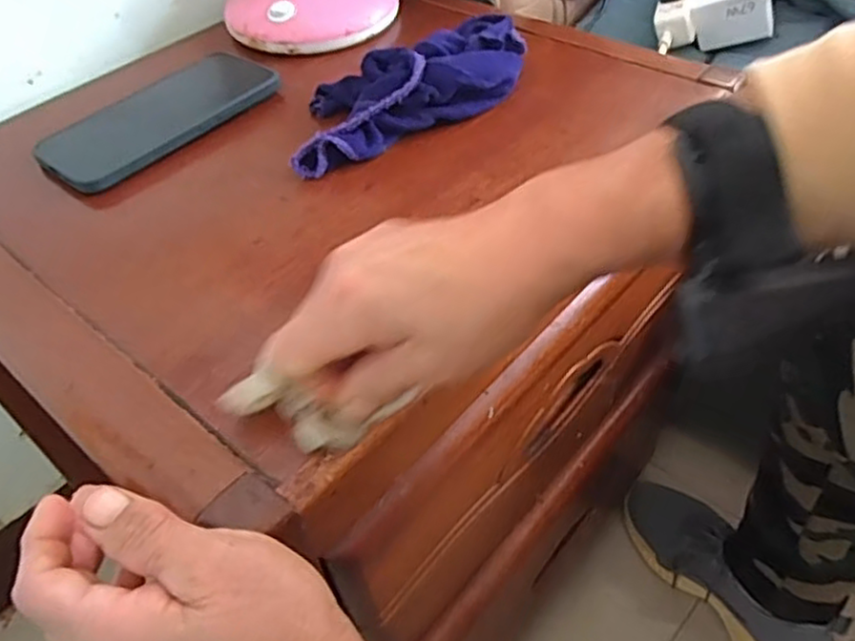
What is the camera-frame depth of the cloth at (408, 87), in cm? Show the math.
Edge pixels: (290, 159), (523, 63)
Real span across the line of sight ≈ 17.3 cm
Span in pixels = √((523 - 290)² + (159 - 63)²) = 252 px
Focal length ≈ 680 px
Depth = focal length × real span / span in pixels = 680 × 17.3 / 252 = 46.7 cm
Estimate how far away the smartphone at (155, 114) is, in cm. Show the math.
Edge pixels: (54, 177), (267, 66)
Real span across the line of sight ≈ 16.6 cm
Span in pixels = √((267 - 54)² + (177 - 66)²) = 240 px
Depth = focal length × real span / span in pixels = 680 × 16.6 / 240 = 47.0 cm
